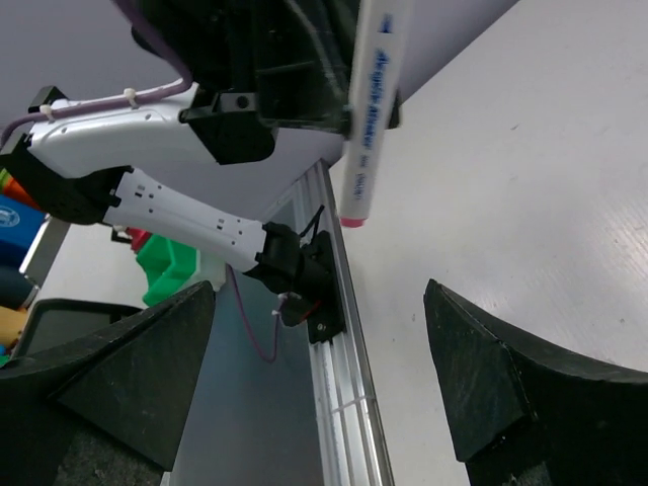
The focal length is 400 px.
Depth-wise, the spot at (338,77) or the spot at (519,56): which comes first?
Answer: the spot at (338,77)
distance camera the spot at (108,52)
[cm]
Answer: 61.3 cm
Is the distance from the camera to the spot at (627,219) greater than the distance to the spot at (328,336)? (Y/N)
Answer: N
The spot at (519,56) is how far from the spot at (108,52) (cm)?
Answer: 61.9 cm
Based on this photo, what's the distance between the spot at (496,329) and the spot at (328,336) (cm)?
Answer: 51.7 cm
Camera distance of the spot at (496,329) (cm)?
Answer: 9.5 cm
